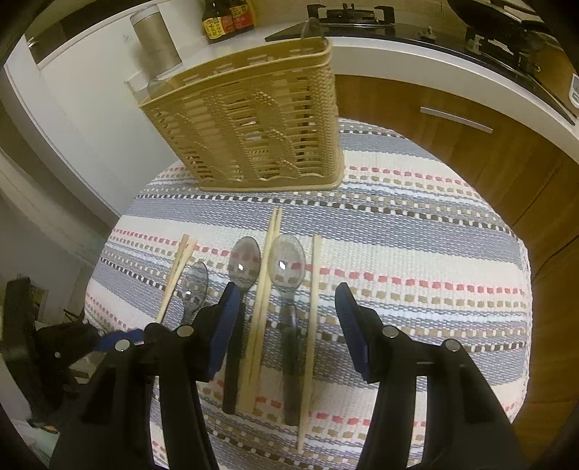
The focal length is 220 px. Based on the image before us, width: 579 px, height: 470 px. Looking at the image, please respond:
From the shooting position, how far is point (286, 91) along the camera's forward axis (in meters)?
0.14

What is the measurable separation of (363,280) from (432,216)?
10.1 centimetres

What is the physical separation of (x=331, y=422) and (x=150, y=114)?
0.32 meters

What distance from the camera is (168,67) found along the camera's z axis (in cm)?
34.8

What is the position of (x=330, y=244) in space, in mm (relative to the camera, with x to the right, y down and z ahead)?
(39, 9, 205)

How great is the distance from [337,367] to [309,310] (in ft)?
0.18

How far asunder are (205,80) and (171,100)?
4.3cm

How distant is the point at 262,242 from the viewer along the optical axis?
0.728 ft

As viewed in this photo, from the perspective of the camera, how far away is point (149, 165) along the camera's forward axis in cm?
50.9

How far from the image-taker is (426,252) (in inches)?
7.00

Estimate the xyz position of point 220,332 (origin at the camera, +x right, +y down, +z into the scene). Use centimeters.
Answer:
(-2.8, 4.0, 8.3)

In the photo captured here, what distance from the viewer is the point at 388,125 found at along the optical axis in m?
0.33

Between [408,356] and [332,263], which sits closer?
[408,356]

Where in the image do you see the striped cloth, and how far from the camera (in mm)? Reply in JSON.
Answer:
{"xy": [416, 253], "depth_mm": 180}

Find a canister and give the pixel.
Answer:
(156,39)

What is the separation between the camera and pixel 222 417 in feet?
0.48

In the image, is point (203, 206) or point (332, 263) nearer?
point (332, 263)

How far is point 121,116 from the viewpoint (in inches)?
14.73

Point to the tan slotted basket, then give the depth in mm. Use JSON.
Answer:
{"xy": [252, 126], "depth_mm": 172}

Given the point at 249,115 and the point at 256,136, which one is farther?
the point at 256,136

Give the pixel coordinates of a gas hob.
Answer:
(347,13)
